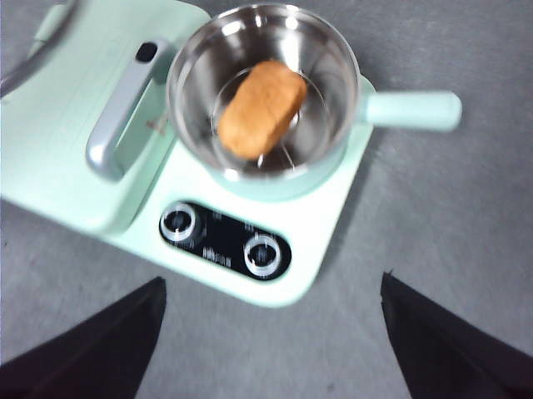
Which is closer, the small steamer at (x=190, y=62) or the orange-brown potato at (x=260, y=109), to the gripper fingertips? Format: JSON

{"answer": "orange-brown potato"}

